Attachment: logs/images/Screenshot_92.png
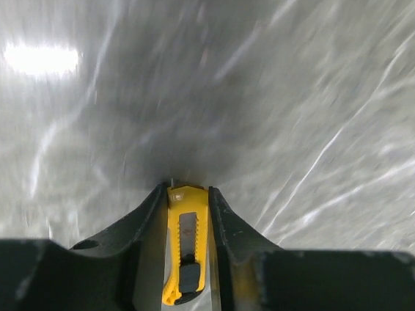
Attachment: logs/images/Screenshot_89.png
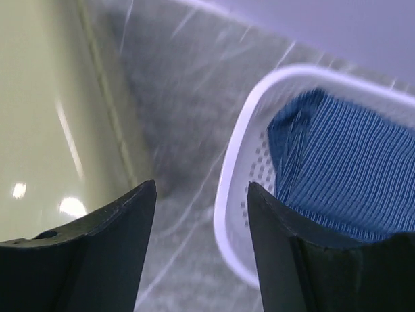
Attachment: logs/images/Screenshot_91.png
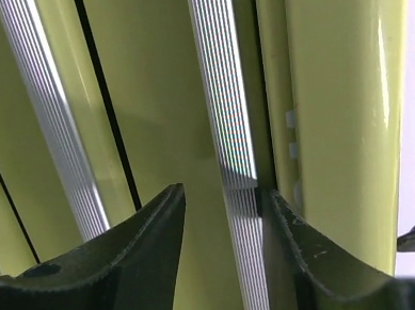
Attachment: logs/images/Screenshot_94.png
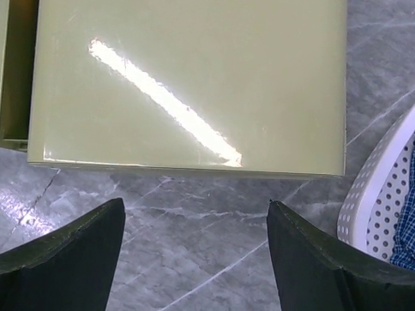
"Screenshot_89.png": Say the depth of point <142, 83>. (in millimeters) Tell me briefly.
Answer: Looking through the camera, point <142, 83> is about 361 mm away.
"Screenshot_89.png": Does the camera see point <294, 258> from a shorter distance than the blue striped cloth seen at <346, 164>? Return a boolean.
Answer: True
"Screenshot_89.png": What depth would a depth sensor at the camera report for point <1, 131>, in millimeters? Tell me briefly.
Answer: In camera coordinates, point <1, 131> has a depth of 153 mm.
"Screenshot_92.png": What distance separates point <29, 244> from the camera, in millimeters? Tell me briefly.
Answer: Looking through the camera, point <29, 244> is about 35 mm away.
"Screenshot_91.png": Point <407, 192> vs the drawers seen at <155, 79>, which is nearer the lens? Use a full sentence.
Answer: Between point <407, 192> and the drawers seen at <155, 79>, the lens is nearest to the drawers seen at <155, 79>.
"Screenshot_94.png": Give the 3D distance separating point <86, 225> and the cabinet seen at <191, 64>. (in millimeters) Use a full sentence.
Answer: A straight line from point <86, 225> to the cabinet seen at <191, 64> would be 83 mm long.
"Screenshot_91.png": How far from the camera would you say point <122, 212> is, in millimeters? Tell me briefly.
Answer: In camera coordinates, point <122, 212> has a depth of 156 mm.
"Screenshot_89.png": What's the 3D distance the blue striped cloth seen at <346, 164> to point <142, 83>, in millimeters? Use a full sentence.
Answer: Measured in 3D, the distance from the blue striped cloth seen at <346, 164> to point <142, 83> is 278 mm.
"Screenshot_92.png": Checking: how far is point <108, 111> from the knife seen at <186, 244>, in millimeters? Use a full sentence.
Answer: A straight line from point <108, 111> to the knife seen at <186, 244> would be 94 mm long.
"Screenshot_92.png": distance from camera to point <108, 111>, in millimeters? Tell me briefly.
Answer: Point <108, 111> lies at roughly 116 mm from the camera.
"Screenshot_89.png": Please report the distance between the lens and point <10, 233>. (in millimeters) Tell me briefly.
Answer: Point <10, 233> has a depth from the camera of 149 mm.
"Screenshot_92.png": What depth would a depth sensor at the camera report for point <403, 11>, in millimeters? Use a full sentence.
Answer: Relative to the camera, point <403, 11> sits at a depth of 119 mm.
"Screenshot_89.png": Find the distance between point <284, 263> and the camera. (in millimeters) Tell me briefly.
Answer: Point <284, 263> lies at roughly 73 mm from the camera.
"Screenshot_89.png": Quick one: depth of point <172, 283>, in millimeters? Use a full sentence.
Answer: From where the picture was taken, point <172, 283> is about 337 mm away.
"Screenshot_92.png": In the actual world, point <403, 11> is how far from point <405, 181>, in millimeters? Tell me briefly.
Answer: As the crow flies, point <403, 11> to point <405, 181> is 126 mm.
